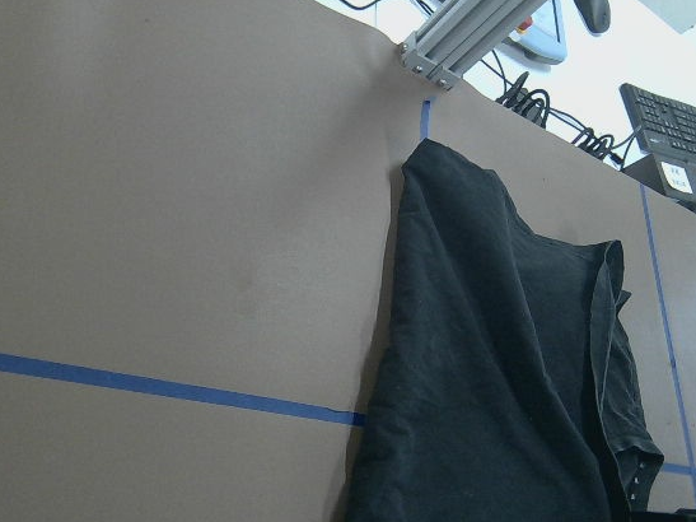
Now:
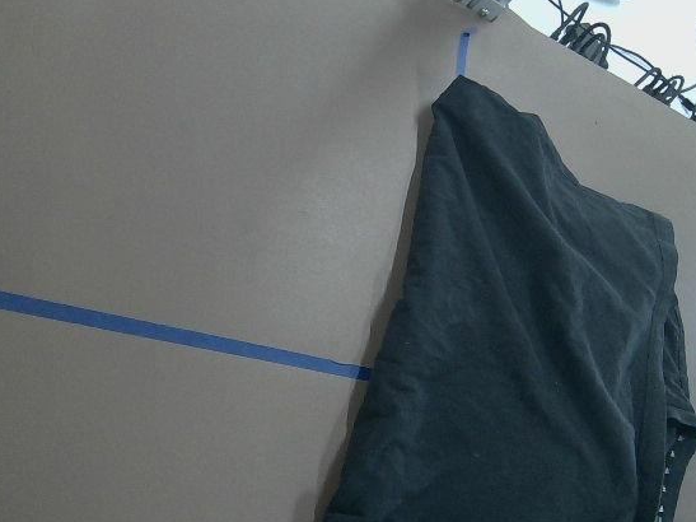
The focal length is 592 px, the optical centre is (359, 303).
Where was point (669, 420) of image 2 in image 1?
[631, 449]
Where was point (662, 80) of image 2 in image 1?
[594, 139]
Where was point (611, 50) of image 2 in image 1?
[549, 113]
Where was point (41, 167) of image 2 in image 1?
[48, 232]
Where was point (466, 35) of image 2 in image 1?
[427, 102]
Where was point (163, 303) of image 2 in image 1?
[169, 360]
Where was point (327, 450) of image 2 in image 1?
[329, 495]
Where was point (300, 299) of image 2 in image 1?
[296, 351]
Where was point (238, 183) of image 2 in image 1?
[233, 243]
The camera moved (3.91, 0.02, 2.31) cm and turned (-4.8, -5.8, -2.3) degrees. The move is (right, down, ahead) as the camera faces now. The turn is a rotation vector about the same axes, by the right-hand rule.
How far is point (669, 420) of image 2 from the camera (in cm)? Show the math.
Same point in image 1: (631, 449)
Lens distortion: small
With the camera's turn undone = (631, 449) rotated by (4.8, 5.8, 2.3) degrees = (696, 416)
Parallax in x = 696 - 669 = 27 px
Pixels from centre = 696 - 359 = 337 px
Depth = (focal length * move right - pixels from centre * move ahead) / parallax = (592 * 3.91 - 337 * 2.31) / 27 = (2314.72 - 778.47) / 27 = 1536.25 / 27 = 56.9 cm
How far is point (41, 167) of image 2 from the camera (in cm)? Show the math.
Same point in image 1: (48, 232)
Lens distortion: small
With the camera's turn undone = (48, 232) rotated by (4.8, 5.8, 2.3) degrees = (121, 175)
Parallax in x = 121 - 41 = 80 px
Pixels from centre = 121 - 359 = -238 px
Depth = (focal length * move right - pixels from centre * move ahead) / parallax = (592 * 3.91 - (-238) * 2.31) / 80 = (2314.72 - (-549.78)) / 80 = 2864.5 / 80 = 35.8 cm
